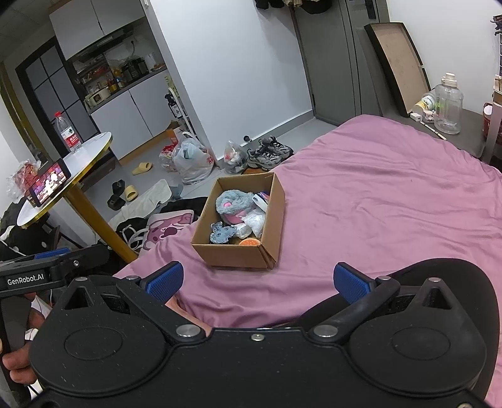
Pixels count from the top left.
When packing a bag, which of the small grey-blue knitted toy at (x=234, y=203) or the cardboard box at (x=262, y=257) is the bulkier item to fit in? The cardboard box
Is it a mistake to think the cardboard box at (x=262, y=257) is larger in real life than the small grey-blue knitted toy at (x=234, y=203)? No
